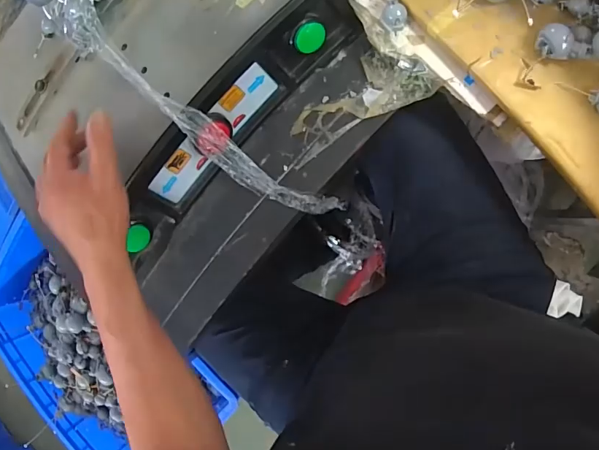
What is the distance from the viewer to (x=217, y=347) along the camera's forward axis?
0.559 m

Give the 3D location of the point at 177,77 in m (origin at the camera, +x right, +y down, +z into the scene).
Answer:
(-0.133, -0.146, 0.432)

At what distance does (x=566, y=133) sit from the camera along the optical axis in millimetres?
367

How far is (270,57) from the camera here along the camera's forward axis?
0.443 meters

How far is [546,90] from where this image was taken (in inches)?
14.48

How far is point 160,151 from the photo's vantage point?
43.9cm

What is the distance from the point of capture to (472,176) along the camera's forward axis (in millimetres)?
486

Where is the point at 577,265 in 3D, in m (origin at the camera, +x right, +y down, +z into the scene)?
(0.759, 0.111, 1.069)

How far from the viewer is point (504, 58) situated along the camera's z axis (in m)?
0.380

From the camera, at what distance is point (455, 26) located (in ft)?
1.291

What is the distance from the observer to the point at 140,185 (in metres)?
0.449
